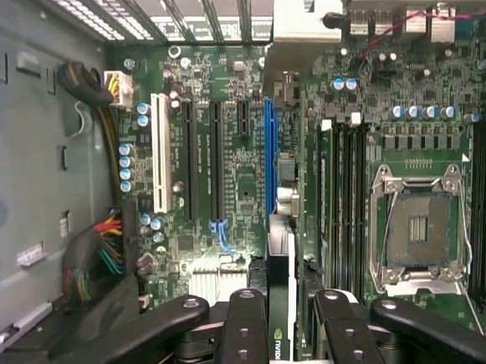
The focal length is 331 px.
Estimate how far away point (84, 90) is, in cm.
18.6
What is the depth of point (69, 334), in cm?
15.4
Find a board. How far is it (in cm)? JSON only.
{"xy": [233, 189], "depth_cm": 25.4}
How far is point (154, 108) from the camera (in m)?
0.235
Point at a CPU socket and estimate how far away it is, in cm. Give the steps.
Pixel: (416, 231)
Opposite edges: (419, 177), (420, 289)
Span in the image = √((420 − 419)² + (289 − 177)²) = 112 px
Actual span ≈ 8.7 cm
Distance from the camera = focal length × actual span ÷ span in the image = 331 × 8.7 ÷ 112 = 25.7 cm
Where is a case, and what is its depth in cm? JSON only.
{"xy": [51, 130], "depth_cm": 18.1}
